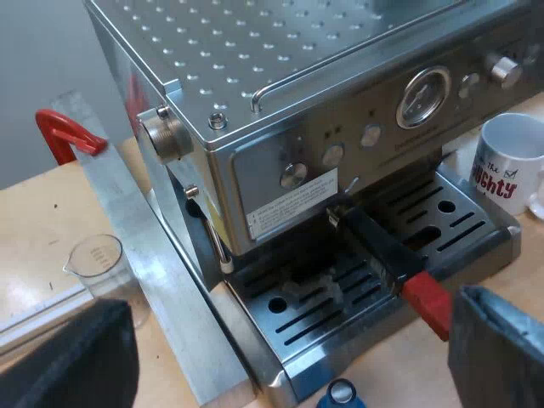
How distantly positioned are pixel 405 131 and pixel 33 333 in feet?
1.467

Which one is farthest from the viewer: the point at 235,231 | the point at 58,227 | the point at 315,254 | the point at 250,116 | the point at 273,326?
the point at 58,227

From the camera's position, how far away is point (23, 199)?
723 mm

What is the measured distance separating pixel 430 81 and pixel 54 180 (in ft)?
1.913

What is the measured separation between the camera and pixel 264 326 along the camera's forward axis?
49.8 cm

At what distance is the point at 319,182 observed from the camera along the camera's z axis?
0.340m

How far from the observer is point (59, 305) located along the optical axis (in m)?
0.573

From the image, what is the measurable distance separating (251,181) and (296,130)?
0.040 m

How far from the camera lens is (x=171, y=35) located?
34.5cm

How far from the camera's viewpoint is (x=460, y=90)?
0.361 m

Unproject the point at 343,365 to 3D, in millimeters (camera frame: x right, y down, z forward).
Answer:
(63, 145, 506)

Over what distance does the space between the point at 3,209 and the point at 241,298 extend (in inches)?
15.80

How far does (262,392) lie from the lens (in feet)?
1.619

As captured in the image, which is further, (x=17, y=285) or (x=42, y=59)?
(x=42, y=59)

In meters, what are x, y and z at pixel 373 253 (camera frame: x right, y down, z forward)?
(0.069, 0.027, 0.377)

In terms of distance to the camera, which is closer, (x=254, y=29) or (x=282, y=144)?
(x=282, y=144)

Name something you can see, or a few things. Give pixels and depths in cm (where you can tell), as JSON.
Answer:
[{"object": "drip tray", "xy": [476, 242], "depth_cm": 54.2}, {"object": "red hook", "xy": [64, 132], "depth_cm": 71.1}, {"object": "blue tamper", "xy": [340, 395], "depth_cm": 43.7}, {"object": "espresso machine", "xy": [280, 102], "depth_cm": 28.6}, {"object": "measuring glass", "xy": [98, 263]}, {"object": "white mug", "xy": [510, 161], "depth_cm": 57.0}]

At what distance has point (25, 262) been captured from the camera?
0.649 m
